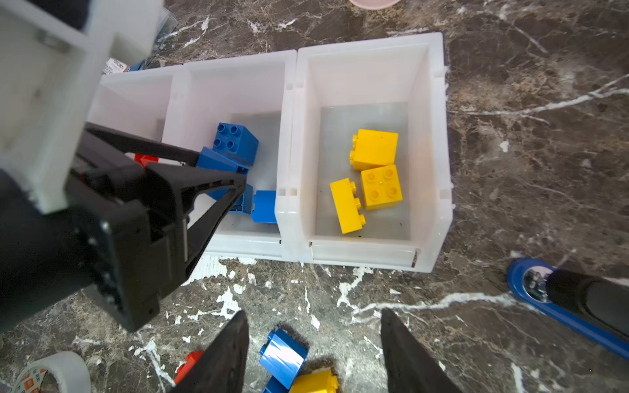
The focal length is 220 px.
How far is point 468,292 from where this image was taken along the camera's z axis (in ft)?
0.69

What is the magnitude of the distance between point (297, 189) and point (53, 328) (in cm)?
40.1

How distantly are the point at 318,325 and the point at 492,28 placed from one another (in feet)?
1.18

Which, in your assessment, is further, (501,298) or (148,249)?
(501,298)

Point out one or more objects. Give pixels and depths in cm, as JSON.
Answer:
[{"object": "blue lego", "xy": [284, 357], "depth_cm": 21.8}]

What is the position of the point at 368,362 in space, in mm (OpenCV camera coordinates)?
(54, 153, 217)

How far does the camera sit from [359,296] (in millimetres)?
229

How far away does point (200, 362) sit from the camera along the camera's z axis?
67 mm

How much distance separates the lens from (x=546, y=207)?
209 mm

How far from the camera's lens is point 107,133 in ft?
0.41

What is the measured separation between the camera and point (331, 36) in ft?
0.95

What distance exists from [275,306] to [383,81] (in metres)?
0.25

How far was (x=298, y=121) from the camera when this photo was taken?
0.19 m

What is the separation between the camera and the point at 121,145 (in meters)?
0.13

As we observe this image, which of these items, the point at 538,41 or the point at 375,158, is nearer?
the point at 375,158

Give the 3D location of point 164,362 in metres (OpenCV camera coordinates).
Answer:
(-0.175, 0.183, 0.259)

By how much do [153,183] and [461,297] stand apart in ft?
0.85

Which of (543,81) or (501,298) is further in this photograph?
(543,81)
